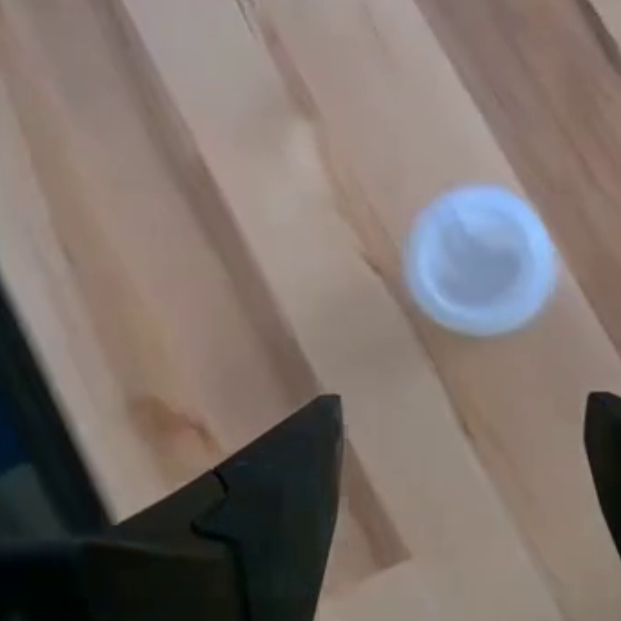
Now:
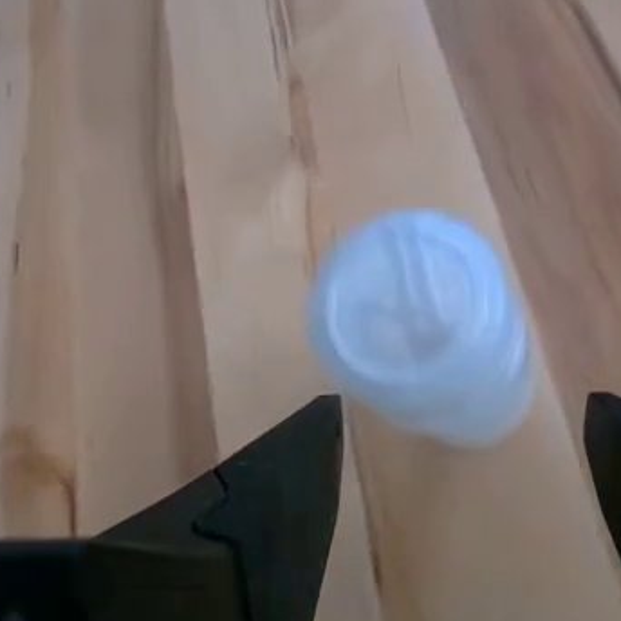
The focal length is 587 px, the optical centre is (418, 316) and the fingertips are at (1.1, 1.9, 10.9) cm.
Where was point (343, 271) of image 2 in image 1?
[430, 248]
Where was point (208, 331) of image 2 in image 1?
[274, 290]
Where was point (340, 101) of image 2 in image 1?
[320, 49]
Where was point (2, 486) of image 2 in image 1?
[145, 442]
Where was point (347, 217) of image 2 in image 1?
[361, 158]
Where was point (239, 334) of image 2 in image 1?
[302, 287]
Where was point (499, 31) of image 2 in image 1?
out of view
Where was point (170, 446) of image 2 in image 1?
[277, 393]
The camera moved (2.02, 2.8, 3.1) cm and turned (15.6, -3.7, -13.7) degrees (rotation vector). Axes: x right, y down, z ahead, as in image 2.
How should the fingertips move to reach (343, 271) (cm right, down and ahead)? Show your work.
In image 1: (430, 248)
Lens distortion: small
With the camera's turn undone = (430, 248) rotated by (-15.6, 3.7, 13.7) degrees = (465, 417)
Disparity in y = 417 - 271 = 146 px
Pixels from centre = 417 - 316 = 101 px
Depth = (focal length * move down - pixels from centre * move ahead) / disparity = (587 * 2.8 - 101 * 3.1) / 146 = (1643.6 - 313.1) / 146 = 1330.5 / 146 = 9.1 cm
Right of the camera = (x - centre x) * depth / focal length = (343 - 418) * 9.1 / 587 = -1.2 cm
Down from the camera = (y - centre y) * depth / focal length = (271 - 316) * 9.1 / 587 = -0.7 cm
Offset = (right, down, depth) - fingertips = (-1.2, -0.7, 9.1) - (1.1, 1.9, 10.9) = (-2.3, -2.6, -1.8) cm
Would closing now pinch that exact spot? no
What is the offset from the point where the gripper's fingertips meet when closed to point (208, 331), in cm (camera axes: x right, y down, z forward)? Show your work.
In image 1: (274, 290)
Lens distortion: small
With the camera's turn undone = (274, 290) rotated by (-15.6, 3.7, 13.7) degrees = (302, 420)
Disparity in x = 302 - 208 = 94 px
Pixels from centre = 302 - 418 = -116 px
Depth = (focal length * move right - pixels from centre * move ahead) / disparity = (587 * 2.02 - (-116) * 3.1) / 94 = (1185.74 - (-359.6)) / 94 = 1545.34 / 94 = 16.4 cm
Right of the camera = (x - centre x) * depth / focal length = (208 - 418) * 16.4 / 587 = -5.9 cm
Down from the camera = (y - centre y) * depth / focal length = (331 - 316) * 16.4 / 587 = 0.4 cm
Offset = (right, down, depth) - fingertips = (-5.9, 0.4, 16.4) - (1.1, 1.9, 10.9) = (-7.0, -1.5, 5.5) cm
Would closing now pinch that exact spot? no
